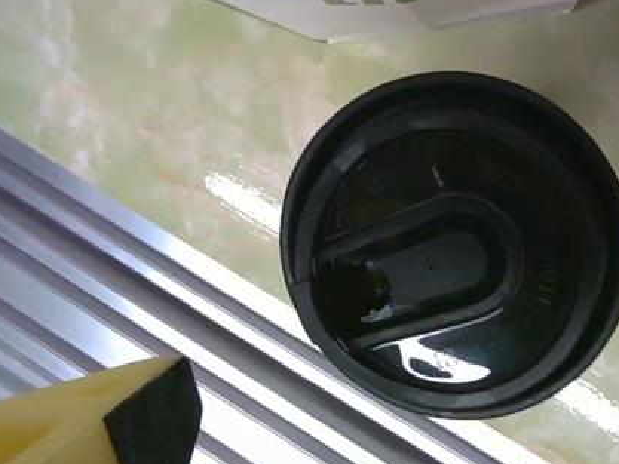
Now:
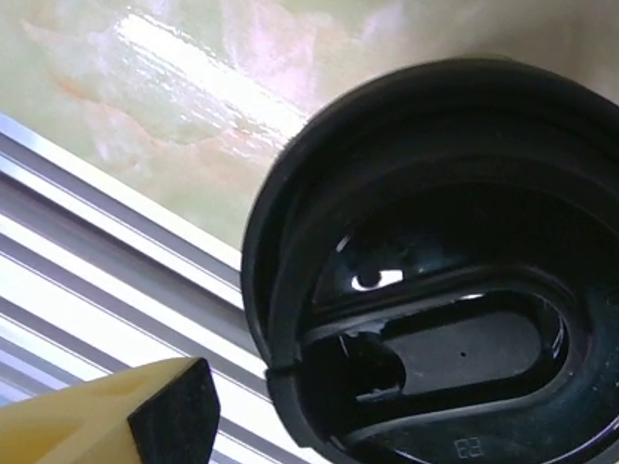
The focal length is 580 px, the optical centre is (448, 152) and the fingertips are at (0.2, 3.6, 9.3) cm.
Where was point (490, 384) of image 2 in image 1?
[453, 295]
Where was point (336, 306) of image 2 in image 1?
[341, 234]
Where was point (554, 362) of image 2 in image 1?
[499, 273]
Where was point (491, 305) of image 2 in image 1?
[449, 226]
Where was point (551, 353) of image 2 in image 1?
[496, 266]
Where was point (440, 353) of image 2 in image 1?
[415, 268]
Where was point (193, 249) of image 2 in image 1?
[257, 317]
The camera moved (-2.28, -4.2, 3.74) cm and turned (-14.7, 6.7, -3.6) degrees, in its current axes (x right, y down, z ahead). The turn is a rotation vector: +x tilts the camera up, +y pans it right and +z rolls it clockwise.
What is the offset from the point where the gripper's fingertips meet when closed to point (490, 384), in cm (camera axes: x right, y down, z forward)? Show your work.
In image 1: (453, 295)
Lens distortion: small
Corrected for the turn = (453, 295) rotated by (14.7, -6.7, 3.6) degrees = (381, 142)
Parallax in y = 142 - 384 = -242 px
Pixels from centre = 142 - 152 = -10 px
Depth = (focal length · move down - pixels from centre · move ahead) / parallax = (580 · (-4.2) - (-10) · 3.74) / (-242) = (-2436 - (-37.4)) / (-242) = -2398.6 / (-242) = 9.9 cm
Right of the camera = (x - centre x) · depth / focal length = (490 - 448) · 9.9 / 580 = 0.7 cm
Down from the camera = (y - centre y) · depth / focal length = (384 - 152) · 9.9 / 580 = 4.0 cm
From the fingertips = (right, down, depth) - fingertips = (0.7, 4.0, 9.9) - (0.2, 3.6, 9.3) = (0.5, 0.4, 0.6) cm
If I closed now, would that point be between the fingertips? yes
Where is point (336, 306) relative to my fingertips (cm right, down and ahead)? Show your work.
In image 1: (341, 234)
Lens distortion: small
Corrected for the turn = (341, 234) rotated by (14.7, -6.7, 3.6) degrees = (269, 75)
Parallax in y = 75 - 306 = -231 px
Pixels from centre = 75 - 152 = -77 px
Depth = (focal length · move down - pixels from centre · move ahead) / parallax = (580 · (-4.2) - (-77) · 3.74) / (-231) = (-2436 - (-287.98)) / (-231) = -2148.02 / (-231) = 9.3 cm
Right of the camera = (x - centre x) · depth / focal length = (336 - 448) · 9.3 / 580 = -1.8 cm
Down from the camera = (y - centre y) · depth / focal length = (306 - 152) · 9.3 / 580 = 2.5 cm
From the fingertips = (right, down, depth) - fingertips = (-1.8, 2.5, 9.3) - (0.2, 3.6, 9.3) = (-2.0, -1.1, 0.0) cm
If I closed now, would that point be between the fingertips? maybe
